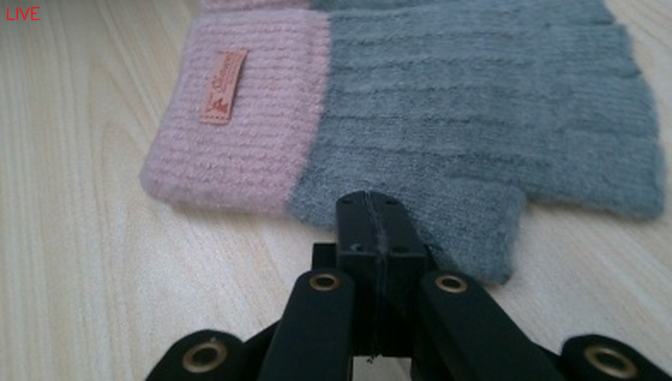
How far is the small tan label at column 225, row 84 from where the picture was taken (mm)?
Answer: approximately 135 mm
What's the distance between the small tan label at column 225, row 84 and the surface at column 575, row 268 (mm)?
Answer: approximately 127 mm
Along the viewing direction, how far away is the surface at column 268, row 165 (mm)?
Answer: approximately 120 mm
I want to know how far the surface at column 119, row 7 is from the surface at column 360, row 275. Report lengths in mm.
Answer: approximately 195 mm
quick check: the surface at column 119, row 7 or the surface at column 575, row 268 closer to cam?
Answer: the surface at column 575, row 268
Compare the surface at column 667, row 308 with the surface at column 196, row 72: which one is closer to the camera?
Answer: the surface at column 667, row 308
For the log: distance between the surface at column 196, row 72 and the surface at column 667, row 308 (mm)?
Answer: approximately 165 mm
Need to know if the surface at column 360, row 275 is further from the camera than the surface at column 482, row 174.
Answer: no
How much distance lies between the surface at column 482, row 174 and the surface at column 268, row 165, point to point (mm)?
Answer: approximately 66 mm
